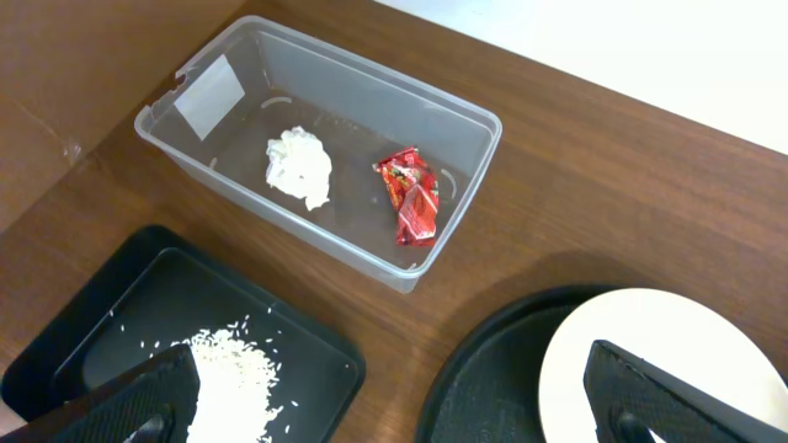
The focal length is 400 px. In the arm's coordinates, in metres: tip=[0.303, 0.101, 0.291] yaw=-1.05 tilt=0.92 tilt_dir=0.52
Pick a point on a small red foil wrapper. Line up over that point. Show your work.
Small red foil wrapper: at (409, 177)
Going straight down, the gripper lands at: (394, 405)
Offset right in the picture ~ 0.014 m
Offset up in the picture ~ 0.221 m
Picture right, in the arm's axes = (cos(yaw), sin(yaw)) = (cos(-1.05), sin(-1.05)) = (0.498, -0.867)
Picture up, in the arm's axes = (-sin(yaw), cos(yaw)) = (0.867, 0.498)
Move = offset right * picture right + offset up * picture up = 0.014 * (0.498, -0.867) + 0.221 * (0.867, 0.498) = (0.199, 0.098) m
Target = tip + move = (0.303, 0.101) + (0.199, 0.098) = (0.502, 0.199) m
Distance to move = sqrt(0.199**2 + 0.098**2) = 0.222 m
Lined up already (within 0.02 m)? 0.222 >= 0.02, so no
